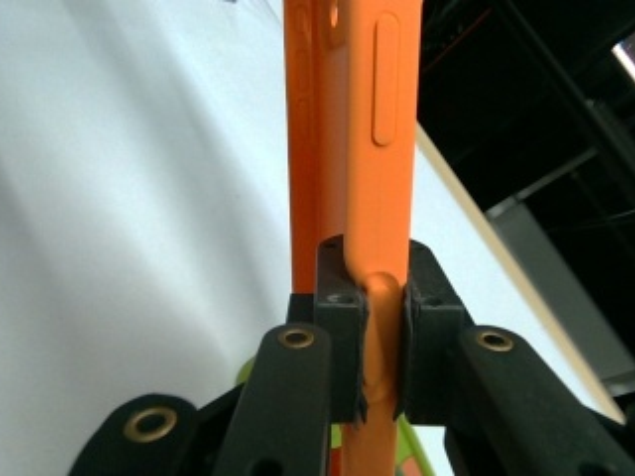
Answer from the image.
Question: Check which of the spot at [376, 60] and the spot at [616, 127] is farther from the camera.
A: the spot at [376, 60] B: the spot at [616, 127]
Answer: B: the spot at [616, 127]

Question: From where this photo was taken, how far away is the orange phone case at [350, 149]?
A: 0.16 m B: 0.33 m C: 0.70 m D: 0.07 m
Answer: D: 0.07 m

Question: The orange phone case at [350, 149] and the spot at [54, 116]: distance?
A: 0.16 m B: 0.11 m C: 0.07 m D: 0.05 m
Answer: A: 0.16 m

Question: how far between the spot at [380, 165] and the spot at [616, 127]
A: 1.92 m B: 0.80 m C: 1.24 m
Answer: C: 1.24 m

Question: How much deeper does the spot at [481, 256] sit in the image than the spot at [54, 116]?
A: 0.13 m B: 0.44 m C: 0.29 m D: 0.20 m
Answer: D: 0.20 m

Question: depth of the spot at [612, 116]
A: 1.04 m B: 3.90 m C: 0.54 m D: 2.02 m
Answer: A: 1.04 m

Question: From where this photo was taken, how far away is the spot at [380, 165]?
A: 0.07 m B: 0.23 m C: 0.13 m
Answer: A: 0.07 m

